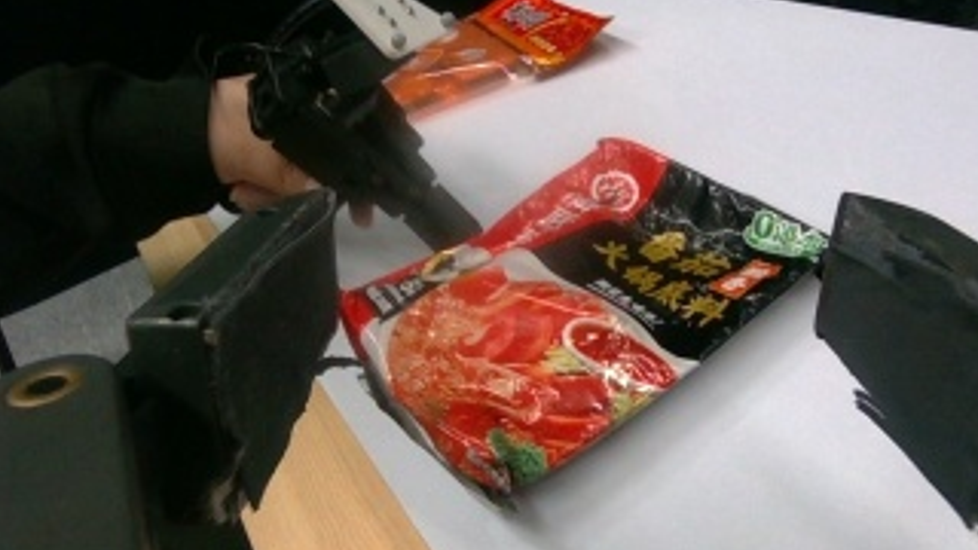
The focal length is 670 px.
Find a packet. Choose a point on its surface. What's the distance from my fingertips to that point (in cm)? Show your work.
Where the fingertips would meet: pixel (564, 239), depth ≈ 11.2 cm
Packet: pixel (524, 337), depth ≈ 28.7 cm
Ahead = object depth - fingertip depth = 28.7 - 11.2 = 17.5 cm
Right of the fingertips ≈ -0.4 cm
Down from the fingertips ≈ 5.3 cm
Straight-line distance = √(ahead² + right² + down²) = √(17.5² + (-0.4)² + 5.3²) = 18.3 cm
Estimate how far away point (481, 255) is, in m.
0.336
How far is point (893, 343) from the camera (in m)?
0.083
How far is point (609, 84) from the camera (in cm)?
52.9
